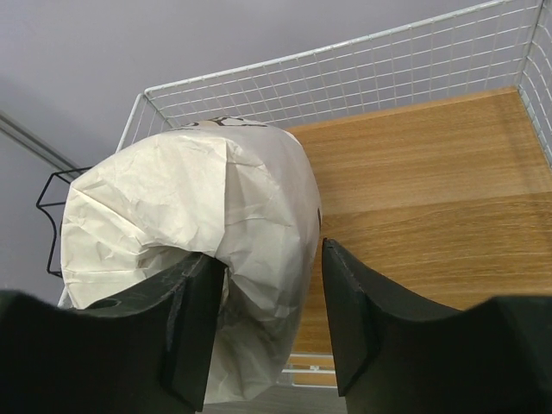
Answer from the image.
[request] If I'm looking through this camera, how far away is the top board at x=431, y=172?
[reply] about 234 millimetres
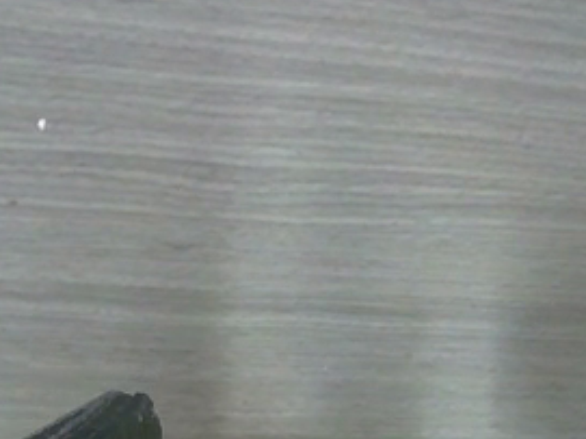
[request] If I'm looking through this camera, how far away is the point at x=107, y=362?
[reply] about 288 millimetres
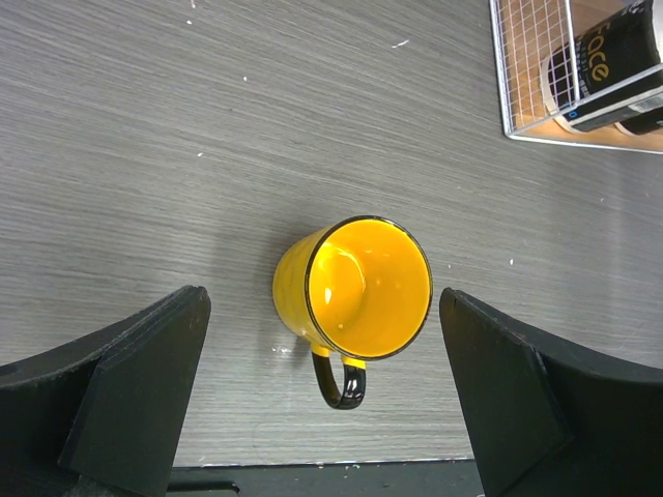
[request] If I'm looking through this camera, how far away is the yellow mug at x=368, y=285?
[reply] about 324 millimetres
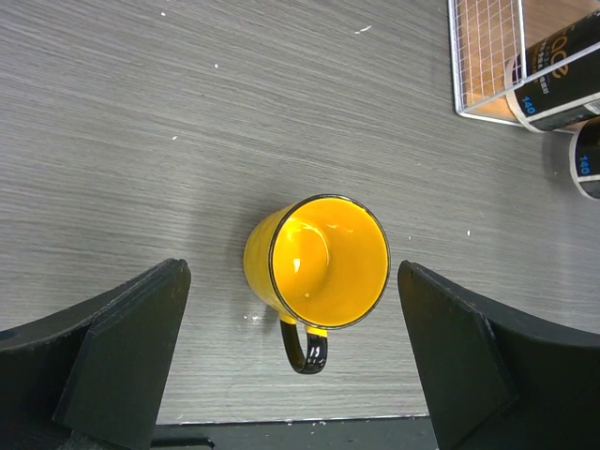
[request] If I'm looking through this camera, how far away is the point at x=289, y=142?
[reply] about 325 millimetres
